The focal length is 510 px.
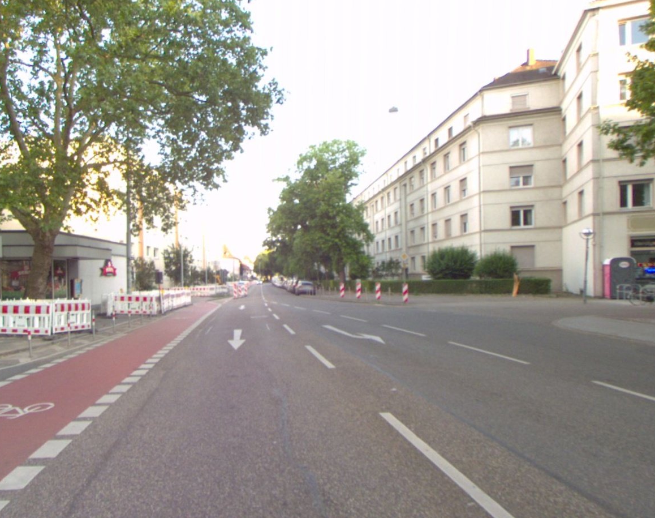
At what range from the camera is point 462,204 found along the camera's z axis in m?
47.0

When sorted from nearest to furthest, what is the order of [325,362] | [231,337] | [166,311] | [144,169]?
[325,362]
[231,337]
[144,169]
[166,311]

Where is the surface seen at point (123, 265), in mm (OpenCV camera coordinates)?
(-14591, 419, 34350)

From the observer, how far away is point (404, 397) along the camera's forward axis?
738 centimetres

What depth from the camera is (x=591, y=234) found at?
110ft

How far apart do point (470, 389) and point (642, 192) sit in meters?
36.0

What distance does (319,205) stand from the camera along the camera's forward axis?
181 feet

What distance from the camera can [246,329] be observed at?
17221mm

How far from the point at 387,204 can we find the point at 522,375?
213 feet

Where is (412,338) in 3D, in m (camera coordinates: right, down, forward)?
(2.10, 2.13, 14.32)

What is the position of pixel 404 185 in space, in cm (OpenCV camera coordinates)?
(847, -874, 6556)

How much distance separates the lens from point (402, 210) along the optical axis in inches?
2604

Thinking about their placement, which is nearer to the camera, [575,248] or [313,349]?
[313,349]

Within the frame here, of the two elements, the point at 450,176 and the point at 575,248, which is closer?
the point at 575,248

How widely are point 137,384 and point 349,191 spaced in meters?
54.5

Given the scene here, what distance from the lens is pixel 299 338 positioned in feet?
47.0

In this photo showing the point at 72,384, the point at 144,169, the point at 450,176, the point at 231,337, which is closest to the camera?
the point at 72,384

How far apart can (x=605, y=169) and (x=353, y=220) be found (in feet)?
86.5

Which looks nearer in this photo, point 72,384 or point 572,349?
point 72,384

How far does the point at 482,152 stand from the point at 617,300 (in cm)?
1666

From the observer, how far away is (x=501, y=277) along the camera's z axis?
36.8 meters

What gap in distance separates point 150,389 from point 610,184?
31.5 metres

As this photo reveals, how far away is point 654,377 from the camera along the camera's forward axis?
9586 mm
